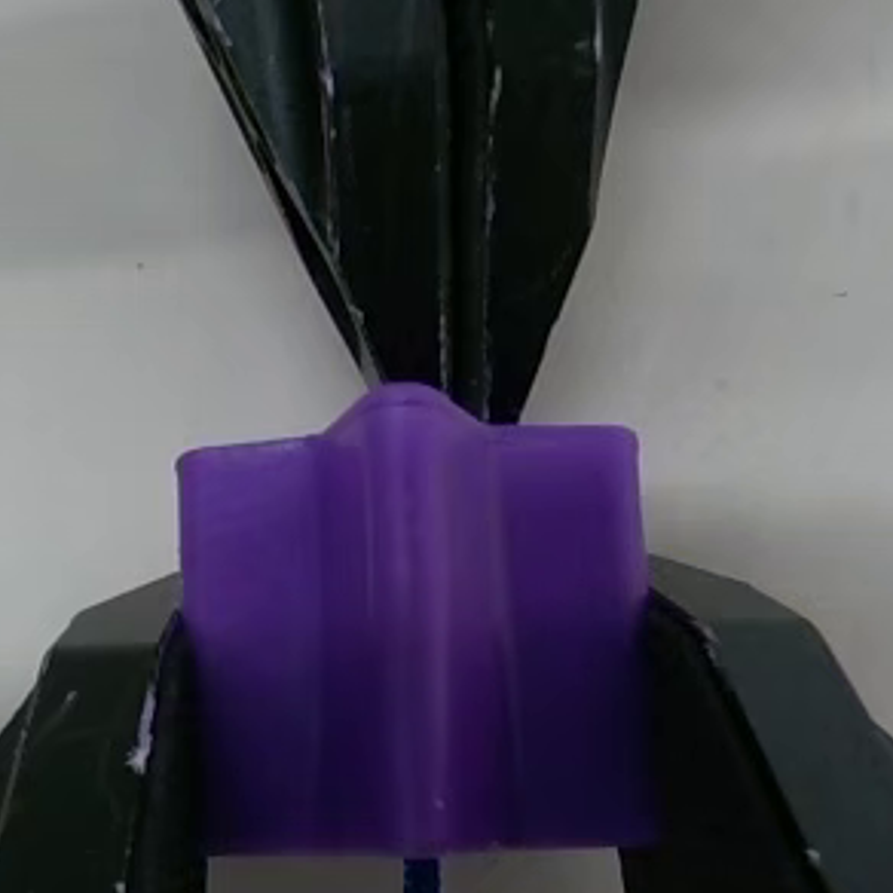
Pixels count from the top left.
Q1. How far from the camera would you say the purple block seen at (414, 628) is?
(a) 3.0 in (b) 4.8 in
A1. a

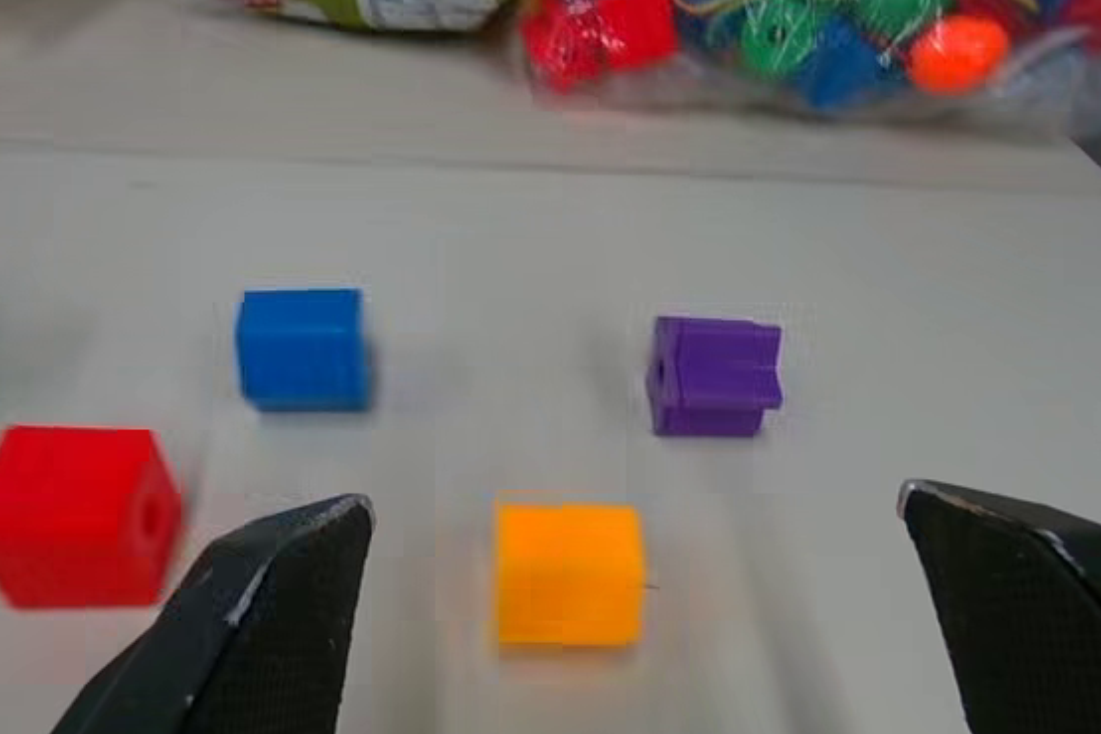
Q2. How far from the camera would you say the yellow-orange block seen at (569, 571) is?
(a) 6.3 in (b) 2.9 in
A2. a

